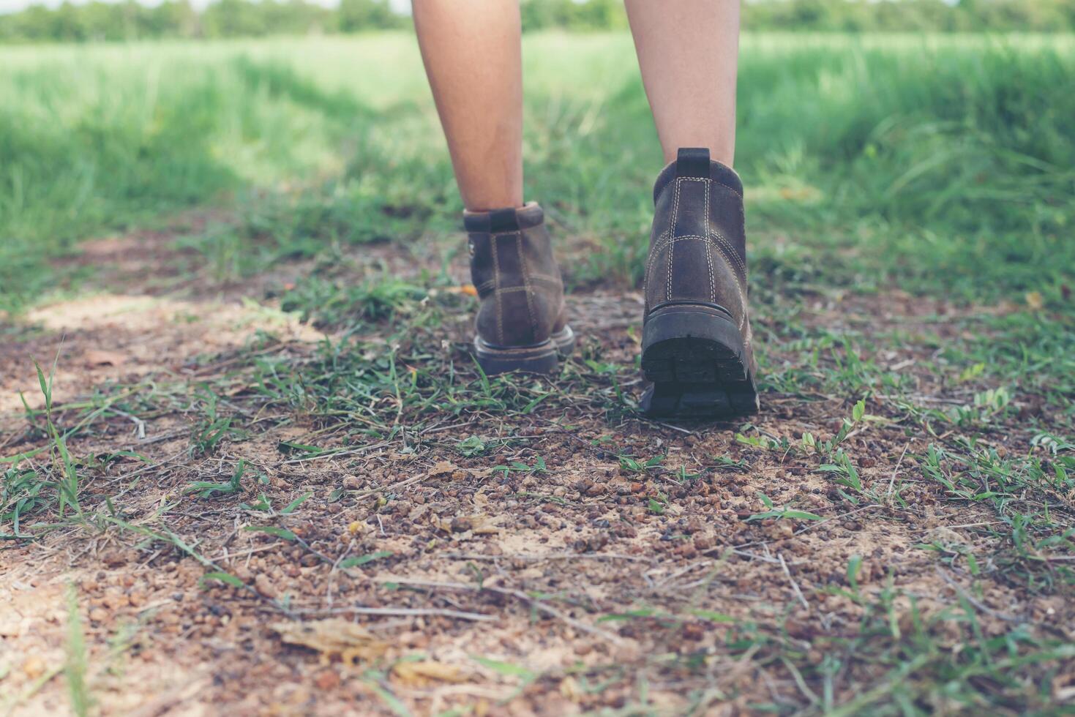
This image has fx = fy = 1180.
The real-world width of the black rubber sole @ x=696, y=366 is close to 0.10 metres.
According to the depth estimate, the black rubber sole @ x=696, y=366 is 0.88 metres from the camera.
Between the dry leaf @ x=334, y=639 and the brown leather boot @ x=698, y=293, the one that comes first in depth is the dry leaf.
